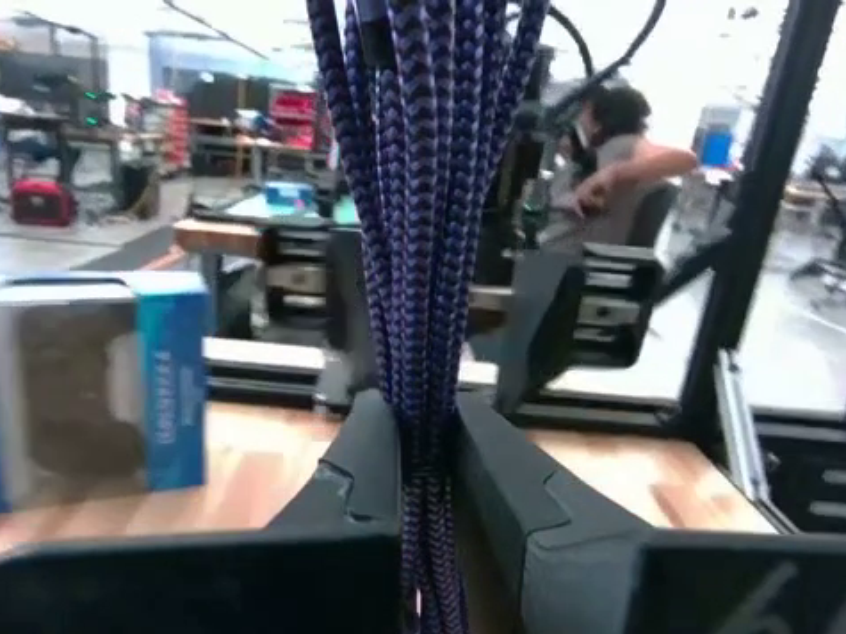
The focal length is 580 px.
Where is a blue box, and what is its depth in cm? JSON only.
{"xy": [65, 349], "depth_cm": 41.4}
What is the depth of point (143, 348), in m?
0.429
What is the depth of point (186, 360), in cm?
43.8
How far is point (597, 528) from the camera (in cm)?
6.1
